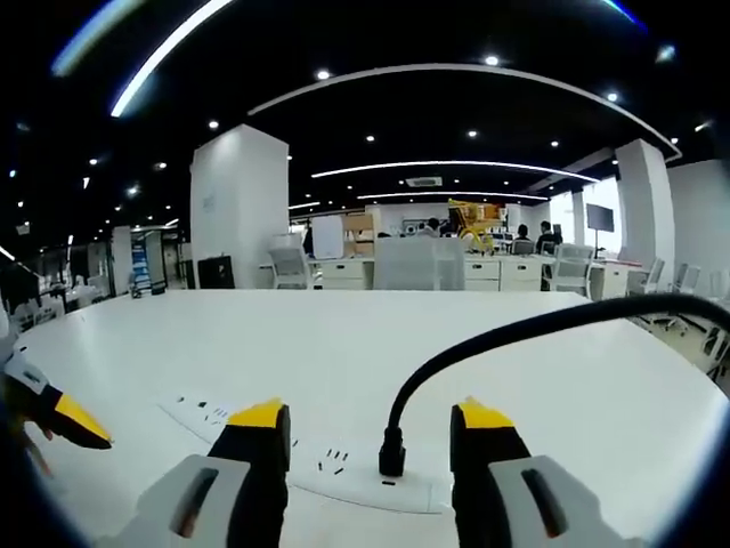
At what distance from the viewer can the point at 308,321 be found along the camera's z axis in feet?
1.543

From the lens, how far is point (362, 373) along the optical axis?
272 millimetres

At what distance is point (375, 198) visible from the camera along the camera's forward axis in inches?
207.03

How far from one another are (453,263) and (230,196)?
2.522 meters

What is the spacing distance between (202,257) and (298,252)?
1511 mm

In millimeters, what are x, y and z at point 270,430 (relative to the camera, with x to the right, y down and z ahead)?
(-37, 53, 74)

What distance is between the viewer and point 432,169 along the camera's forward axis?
470.8 centimetres

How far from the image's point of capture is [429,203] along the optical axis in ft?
17.040

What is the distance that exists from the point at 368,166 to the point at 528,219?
13.776 ft

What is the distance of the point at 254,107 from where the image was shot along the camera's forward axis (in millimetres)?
2039

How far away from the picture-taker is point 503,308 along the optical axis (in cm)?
48.2

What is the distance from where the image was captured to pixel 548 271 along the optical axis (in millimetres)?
1891

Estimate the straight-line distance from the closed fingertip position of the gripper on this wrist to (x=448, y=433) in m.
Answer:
0.089

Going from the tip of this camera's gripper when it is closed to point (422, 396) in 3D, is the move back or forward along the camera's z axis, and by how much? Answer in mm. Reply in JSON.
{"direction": "forward", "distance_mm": 92}

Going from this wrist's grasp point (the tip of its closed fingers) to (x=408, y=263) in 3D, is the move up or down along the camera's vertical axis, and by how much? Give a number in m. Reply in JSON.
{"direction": "up", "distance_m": 0.189}

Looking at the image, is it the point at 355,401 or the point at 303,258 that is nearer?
the point at 355,401

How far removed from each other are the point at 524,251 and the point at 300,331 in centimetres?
388.9

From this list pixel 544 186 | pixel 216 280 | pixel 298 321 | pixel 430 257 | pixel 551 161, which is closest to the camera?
pixel 298 321

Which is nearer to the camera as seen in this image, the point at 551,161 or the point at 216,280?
the point at 216,280

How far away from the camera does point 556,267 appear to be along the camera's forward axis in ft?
5.217

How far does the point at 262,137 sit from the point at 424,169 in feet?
11.487

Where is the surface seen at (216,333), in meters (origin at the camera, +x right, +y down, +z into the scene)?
(-0.297, 0.085, 0.398)

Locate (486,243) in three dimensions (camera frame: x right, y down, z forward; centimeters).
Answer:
(125.0, -49.1, 230.2)

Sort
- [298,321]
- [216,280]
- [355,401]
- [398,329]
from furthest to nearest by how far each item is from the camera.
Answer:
1. [216,280]
2. [298,321]
3. [398,329]
4. [355,401]

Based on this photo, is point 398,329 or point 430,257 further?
point 430,257

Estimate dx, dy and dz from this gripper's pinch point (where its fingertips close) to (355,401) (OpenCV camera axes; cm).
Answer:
(-2.4, 5.4, 9.2)

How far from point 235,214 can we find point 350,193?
11.120 ft
